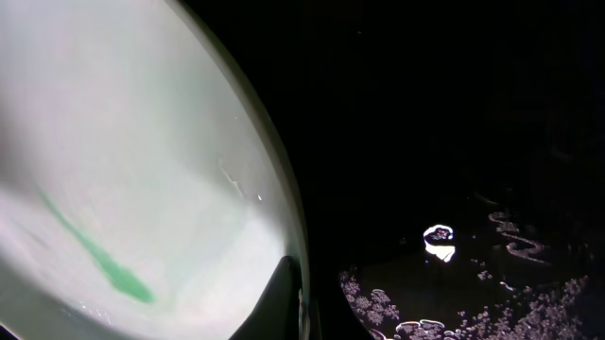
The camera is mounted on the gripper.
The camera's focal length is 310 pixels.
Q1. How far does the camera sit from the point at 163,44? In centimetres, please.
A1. roughly 8.4 cm

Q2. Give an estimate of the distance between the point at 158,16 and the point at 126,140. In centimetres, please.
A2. roughly 4.5 cm

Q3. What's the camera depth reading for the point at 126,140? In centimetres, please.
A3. roughly 10.5 cm

